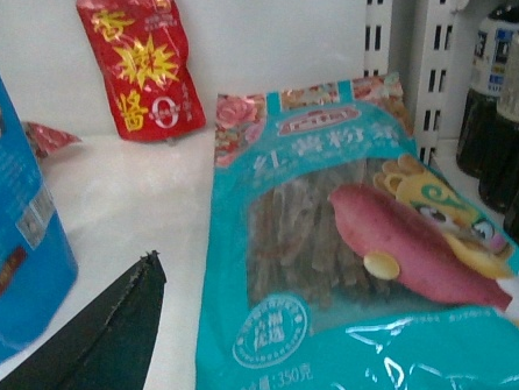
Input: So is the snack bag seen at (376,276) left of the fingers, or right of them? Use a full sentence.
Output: For alignment with the snack bag seen at (376,276), the direction of travel is right.
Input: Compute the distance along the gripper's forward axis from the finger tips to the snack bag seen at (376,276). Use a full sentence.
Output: The forward distance from the fingertips along the gripper's pointing direction to the snack bag seen at (376,276) is 0.120 m.
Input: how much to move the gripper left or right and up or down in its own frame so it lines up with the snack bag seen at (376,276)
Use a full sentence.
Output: The sideways and vertical offset from the gripper's axis to the snack bag seen at (376,276) is 0.028 m to the right and 0.112 m down.
